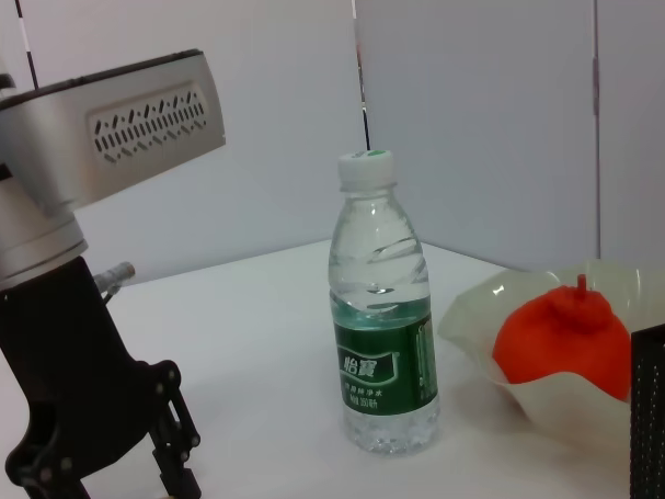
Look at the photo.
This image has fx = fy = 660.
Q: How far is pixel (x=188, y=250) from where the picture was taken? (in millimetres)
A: Around 866 millimetres
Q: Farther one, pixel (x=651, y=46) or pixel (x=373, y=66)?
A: Pixel (x=373, y=66)
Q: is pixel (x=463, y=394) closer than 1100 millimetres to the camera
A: Yep
